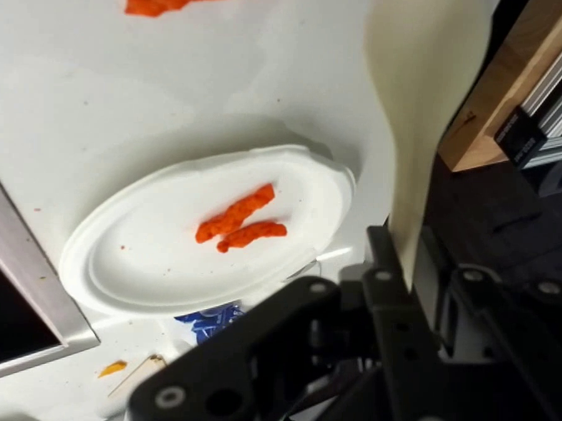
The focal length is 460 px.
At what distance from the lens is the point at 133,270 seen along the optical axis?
0.25 meters

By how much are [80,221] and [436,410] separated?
175 mm

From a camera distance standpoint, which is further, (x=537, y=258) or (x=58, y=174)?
(x=537, y=258)

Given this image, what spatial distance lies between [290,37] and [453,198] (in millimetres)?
1569

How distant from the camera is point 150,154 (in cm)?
18.5

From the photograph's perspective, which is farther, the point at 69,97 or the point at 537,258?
the point at 537,258

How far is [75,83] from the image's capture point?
0.15 meters

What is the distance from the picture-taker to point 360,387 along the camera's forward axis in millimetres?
88

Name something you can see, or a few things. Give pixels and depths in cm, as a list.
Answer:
- plate (151, 276): 26.0 cm

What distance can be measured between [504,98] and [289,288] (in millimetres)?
294

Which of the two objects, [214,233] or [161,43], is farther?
[214,233]

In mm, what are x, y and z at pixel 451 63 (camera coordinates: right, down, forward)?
(54, -47, 141)

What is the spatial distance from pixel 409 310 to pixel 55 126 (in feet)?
0.42

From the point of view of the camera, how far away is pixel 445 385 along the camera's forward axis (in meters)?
0.08

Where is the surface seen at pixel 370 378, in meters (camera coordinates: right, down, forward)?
(0.018, 0.033, 0.089)

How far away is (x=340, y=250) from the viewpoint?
0.33m

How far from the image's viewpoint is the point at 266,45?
0.16m

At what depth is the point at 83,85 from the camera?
15.0 centimetres
